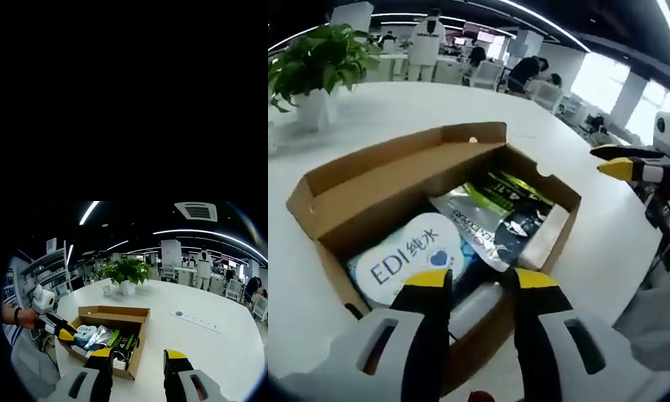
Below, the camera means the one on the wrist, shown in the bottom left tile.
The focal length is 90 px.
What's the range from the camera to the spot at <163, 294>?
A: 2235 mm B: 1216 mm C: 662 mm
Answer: C
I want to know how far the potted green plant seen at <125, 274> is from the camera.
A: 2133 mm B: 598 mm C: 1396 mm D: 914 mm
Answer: B
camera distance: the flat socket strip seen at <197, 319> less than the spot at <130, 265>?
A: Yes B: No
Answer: A
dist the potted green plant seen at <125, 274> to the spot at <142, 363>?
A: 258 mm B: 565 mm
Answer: B
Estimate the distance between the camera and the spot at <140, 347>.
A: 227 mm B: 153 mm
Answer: A
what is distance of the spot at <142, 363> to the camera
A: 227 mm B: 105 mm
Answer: A
